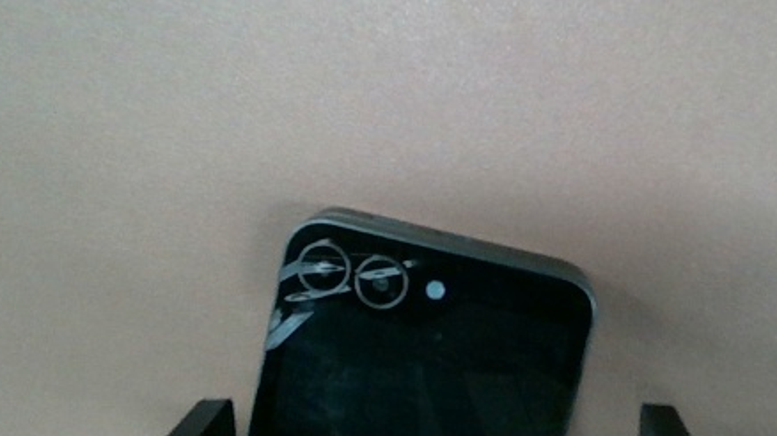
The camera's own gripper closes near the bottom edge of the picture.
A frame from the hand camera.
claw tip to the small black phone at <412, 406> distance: 1.2 centimeters.
